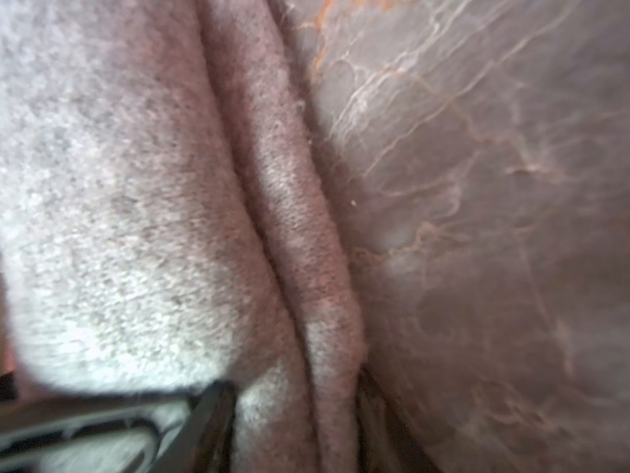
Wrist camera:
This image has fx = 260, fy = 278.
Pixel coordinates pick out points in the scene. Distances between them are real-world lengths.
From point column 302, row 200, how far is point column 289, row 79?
roughly 4.4cm
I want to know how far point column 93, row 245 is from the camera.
Estimated at 6.3cm.
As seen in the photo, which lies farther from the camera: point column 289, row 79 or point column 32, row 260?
Point column 289, row 79 is more distant.
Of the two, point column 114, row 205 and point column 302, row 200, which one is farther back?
Point column 302, row 200 is farther.
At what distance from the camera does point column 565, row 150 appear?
It's 6.6cm away.
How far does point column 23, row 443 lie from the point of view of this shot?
6.0cm, roughly.
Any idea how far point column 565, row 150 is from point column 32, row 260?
I get 13.3cm.
